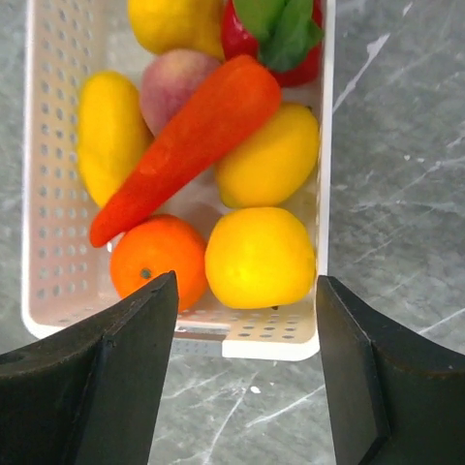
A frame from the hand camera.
Seen in this image, does the carrot at column 233, row 102 lie left or right of the gripper?
Left
What camera-frame translation would place the carrot at column 233, row 102 exactly where the red pepper at column 282, row 43 is (left/right, up/down, forward/back)?
Right by 2.9 centimeters, up by 3.4 centimeters, back by 0.4 centimeters
Which way must the white slotted basket at column 79, row 34 move to reach the carrot at column 233, row 102, left or right?
Right
In camera-relative terms, what left/right, up/down and forward/back movement carries the carrot at column 233, row 102 to the position of the orange at column 163, row 246?
Left by 5.2 centimeters, down by 8.9 centimeters, forward by 4.0 centimeters
